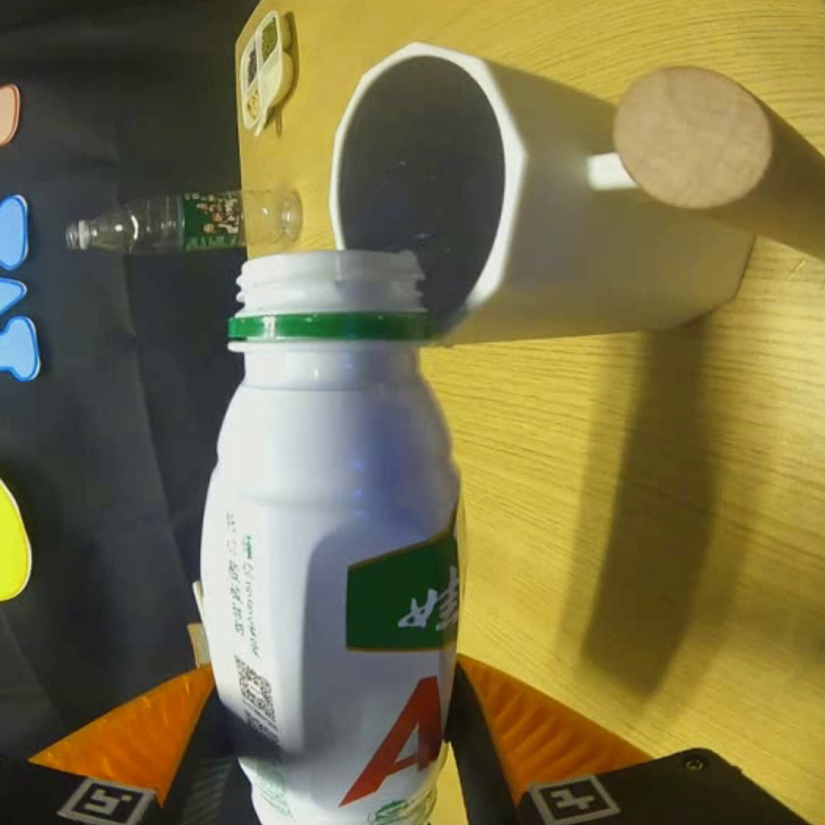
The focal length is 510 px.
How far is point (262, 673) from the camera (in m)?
0.090
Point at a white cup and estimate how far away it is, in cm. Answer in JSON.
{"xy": [534, 215], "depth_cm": 7.1}
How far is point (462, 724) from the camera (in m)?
0.107
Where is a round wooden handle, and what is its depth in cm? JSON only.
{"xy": [716, 157], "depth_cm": 3.4}
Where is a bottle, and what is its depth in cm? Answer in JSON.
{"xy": [332, 551], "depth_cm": 8.3}
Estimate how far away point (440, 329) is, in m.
0.097
